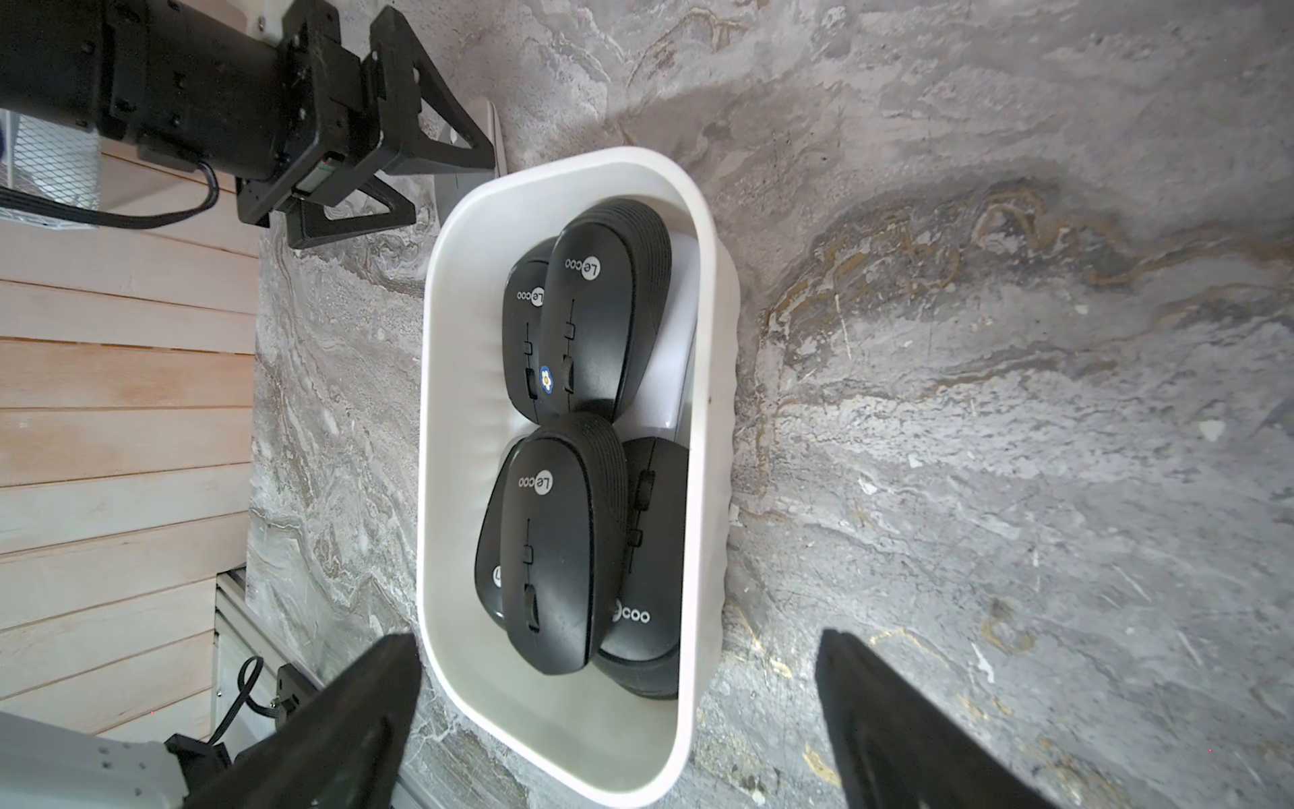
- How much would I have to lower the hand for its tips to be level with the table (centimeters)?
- 13.3 centimeters
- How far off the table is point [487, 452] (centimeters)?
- 3.6 centimeters
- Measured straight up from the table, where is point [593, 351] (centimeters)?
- 5.5 centimeters
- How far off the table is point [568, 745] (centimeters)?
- 5.7 centimeters
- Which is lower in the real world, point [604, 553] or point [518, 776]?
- Point [518, 776]
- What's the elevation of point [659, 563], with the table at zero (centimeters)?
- 5.3 centimeters
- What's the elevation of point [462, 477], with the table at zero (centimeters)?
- 5.0 centimeters
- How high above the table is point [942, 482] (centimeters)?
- 0.0 centimeters
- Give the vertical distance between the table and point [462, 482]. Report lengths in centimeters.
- 5.0 centimeters
